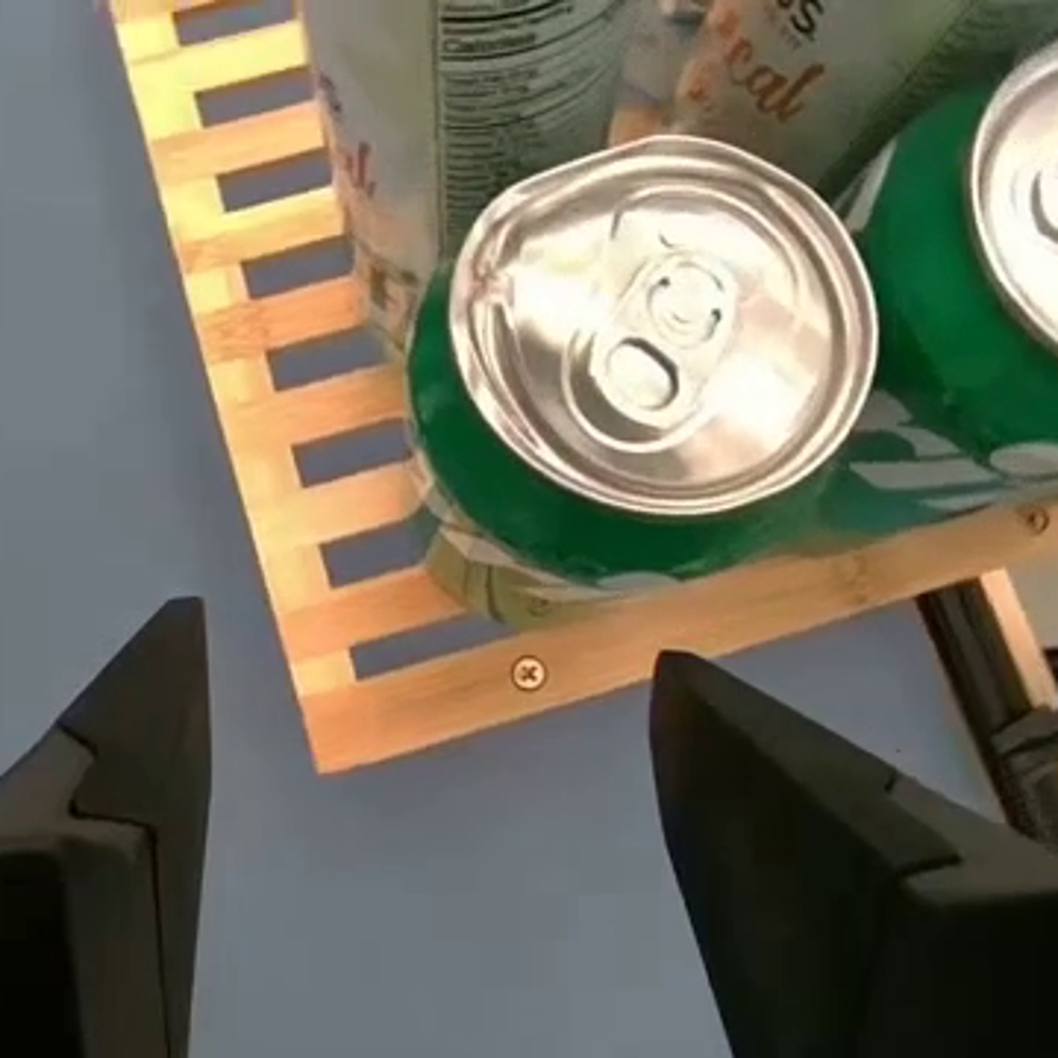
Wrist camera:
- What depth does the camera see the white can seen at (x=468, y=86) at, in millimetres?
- About 141 millimetres
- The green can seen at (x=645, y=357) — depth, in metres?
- About 0.119 metres
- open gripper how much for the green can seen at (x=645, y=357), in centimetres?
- About 6.2 centimetres
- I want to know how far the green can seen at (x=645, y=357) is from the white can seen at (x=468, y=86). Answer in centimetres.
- About 5.4 centimetres
